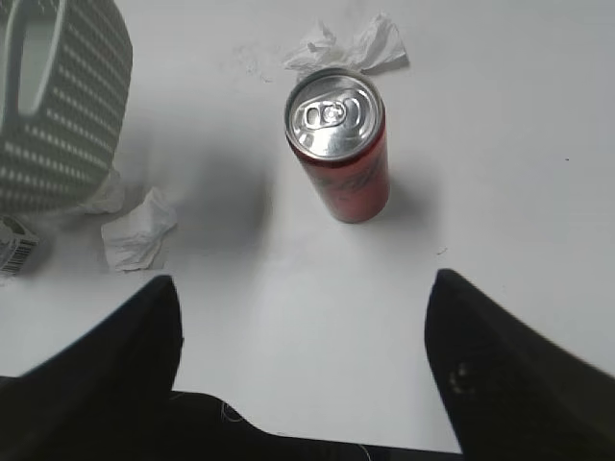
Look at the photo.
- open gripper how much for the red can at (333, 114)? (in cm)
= 5.0
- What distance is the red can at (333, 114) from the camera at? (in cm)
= 25.0
